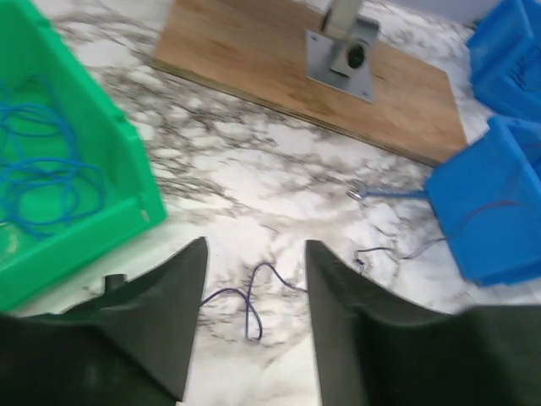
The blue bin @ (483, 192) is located 30 cm from the end effector's fingertips.
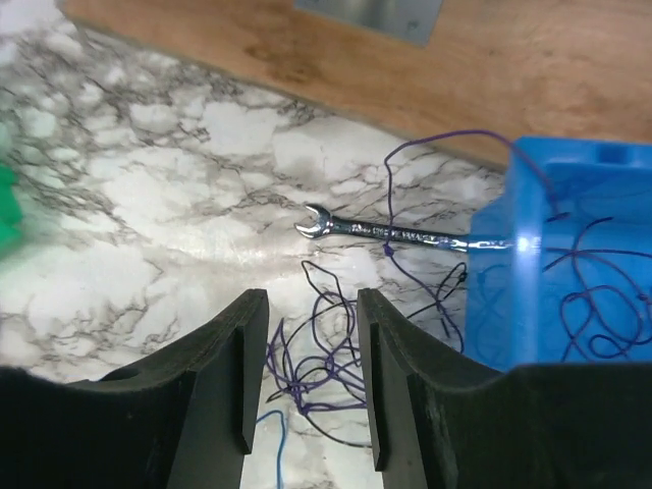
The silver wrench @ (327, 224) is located 13 cm from the end effector's fingertips.
